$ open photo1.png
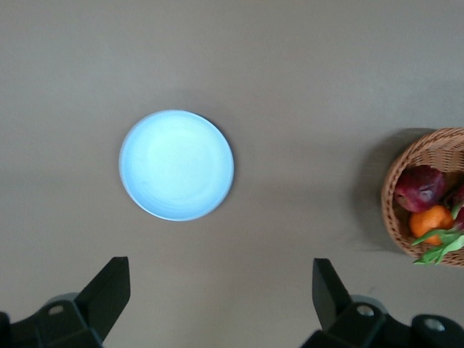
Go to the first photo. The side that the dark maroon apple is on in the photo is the right.
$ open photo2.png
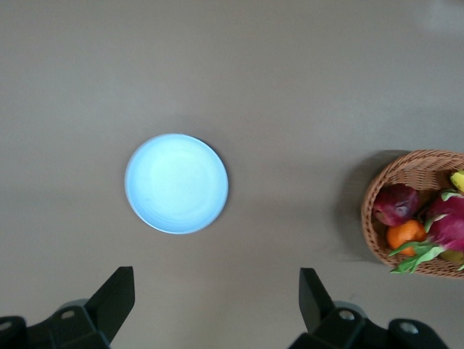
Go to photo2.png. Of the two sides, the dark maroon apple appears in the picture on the right.
